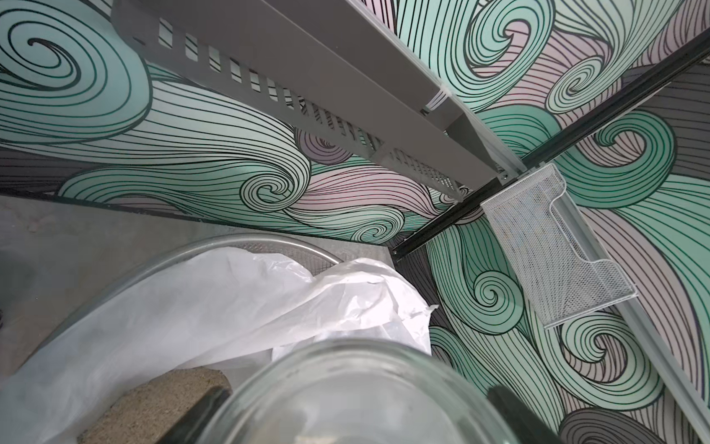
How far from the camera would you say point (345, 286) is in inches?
9.33

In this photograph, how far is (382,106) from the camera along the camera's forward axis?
0.758 feet

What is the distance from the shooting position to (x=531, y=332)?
2.037 feet

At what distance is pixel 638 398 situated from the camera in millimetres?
490

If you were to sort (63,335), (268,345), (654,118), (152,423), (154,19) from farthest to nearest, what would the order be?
(654,118) → (152,423) → (268,345) → (154,19) → (63,335)

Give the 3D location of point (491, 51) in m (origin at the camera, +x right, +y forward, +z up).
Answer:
(0.195, 0.416, 0.227)

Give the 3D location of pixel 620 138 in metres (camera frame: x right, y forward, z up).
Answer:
(0.533, 0.573, 0.156)

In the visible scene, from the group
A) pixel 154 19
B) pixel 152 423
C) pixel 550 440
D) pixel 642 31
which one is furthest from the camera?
pixel 642 31

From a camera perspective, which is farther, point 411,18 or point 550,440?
point 411,18

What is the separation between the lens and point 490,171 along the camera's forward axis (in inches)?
14.51

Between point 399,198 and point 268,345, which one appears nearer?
point 268,345

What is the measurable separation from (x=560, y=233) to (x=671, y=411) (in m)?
0.322

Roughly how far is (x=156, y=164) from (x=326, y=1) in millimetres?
316

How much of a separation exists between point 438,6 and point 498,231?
431mm

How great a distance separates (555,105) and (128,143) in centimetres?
71.3

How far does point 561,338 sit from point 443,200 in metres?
0.384

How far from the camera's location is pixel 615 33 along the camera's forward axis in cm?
45.1

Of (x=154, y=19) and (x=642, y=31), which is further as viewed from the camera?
(x=642, y=31)

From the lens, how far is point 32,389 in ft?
0.340

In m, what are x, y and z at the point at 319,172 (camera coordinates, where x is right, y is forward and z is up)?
(-0.066, 0.525, 0.084)

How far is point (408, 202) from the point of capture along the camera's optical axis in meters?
0.704

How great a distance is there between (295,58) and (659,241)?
0.689 m

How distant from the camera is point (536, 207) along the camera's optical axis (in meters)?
0.588
